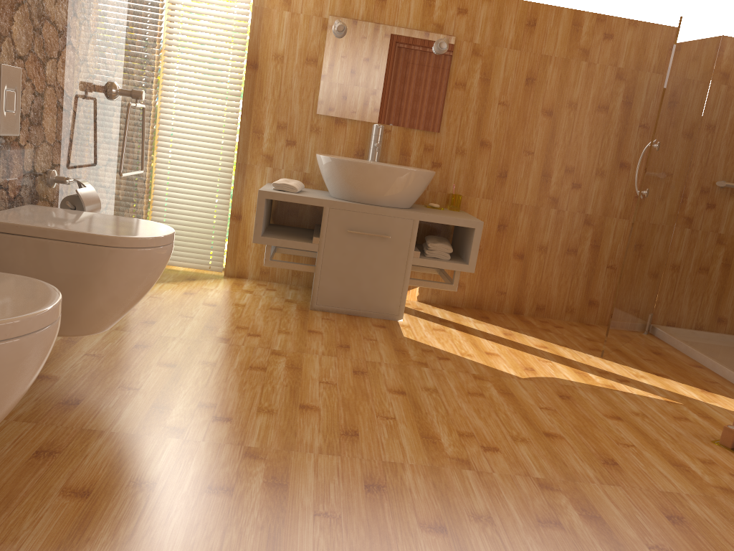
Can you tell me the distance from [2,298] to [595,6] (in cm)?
356

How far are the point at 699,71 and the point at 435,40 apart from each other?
4.55 ft

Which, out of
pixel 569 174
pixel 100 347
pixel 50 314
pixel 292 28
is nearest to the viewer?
pixel 50 314

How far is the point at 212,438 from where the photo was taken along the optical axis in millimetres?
1789

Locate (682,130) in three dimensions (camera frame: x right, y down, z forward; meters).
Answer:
(1.65, -0.76, 3.31)

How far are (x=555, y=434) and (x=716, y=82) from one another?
2570 mm

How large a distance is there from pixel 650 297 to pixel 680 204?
59cm

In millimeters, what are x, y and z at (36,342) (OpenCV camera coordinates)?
(-560, 114, 1079)

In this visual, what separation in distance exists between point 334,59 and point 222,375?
1989mm

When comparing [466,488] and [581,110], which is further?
[581,110]

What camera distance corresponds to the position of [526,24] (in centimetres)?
349

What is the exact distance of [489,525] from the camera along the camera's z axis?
157cm

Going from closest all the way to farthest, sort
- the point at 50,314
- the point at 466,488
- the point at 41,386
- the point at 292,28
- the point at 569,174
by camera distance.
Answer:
the point at 50,314
the point at 466,488
the point at 41,386
the point at 292,28
the point at 569,174

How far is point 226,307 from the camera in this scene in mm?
3074

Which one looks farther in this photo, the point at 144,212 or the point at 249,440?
the point at 144,212

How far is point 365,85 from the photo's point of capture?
138 inches

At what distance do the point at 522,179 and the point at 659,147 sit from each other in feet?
2.73

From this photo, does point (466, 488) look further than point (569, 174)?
No

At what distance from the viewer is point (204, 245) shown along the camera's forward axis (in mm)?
3662

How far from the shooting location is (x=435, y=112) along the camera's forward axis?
3562 mm

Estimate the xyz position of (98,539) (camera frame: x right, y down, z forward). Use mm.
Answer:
(-552, 542, 1307)

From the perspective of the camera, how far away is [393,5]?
11.3 ft

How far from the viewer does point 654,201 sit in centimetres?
318
